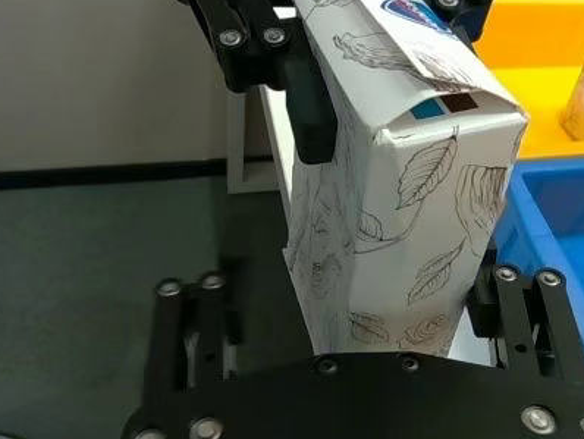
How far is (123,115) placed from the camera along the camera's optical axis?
3.830ft

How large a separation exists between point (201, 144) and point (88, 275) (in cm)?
34.7

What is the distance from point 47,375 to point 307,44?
1.04m

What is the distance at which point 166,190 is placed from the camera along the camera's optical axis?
1284mm

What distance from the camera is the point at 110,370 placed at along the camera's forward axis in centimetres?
104.0

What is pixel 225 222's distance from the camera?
1.23m

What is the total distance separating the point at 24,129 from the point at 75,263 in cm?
28.7

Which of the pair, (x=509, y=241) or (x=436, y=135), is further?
(x=509, y=241)

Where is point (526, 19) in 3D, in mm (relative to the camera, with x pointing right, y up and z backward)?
(191, 163, -447)

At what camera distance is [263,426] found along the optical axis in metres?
0.12

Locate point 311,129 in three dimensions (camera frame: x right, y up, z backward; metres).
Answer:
(0.004, 0.020, -0.125)

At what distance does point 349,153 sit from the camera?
116 mm

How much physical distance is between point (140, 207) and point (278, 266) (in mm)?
333

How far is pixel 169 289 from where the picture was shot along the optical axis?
6.23 inches

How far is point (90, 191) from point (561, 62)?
1053 millimetres

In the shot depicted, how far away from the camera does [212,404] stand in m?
0.12

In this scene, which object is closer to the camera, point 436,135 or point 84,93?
point 436,135

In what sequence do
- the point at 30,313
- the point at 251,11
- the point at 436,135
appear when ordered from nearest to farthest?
the point at 436,135 < the point at 251,11 < the point at 30,313

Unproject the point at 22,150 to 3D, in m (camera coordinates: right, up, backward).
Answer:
(-0.556, 0.145, -1.222)

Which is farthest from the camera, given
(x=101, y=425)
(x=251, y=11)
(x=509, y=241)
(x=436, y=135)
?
(x=101, y=425)

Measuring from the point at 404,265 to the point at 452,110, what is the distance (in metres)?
0.04

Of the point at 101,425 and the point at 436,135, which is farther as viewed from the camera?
the point at 101,425

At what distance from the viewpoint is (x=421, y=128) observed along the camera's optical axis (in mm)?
99
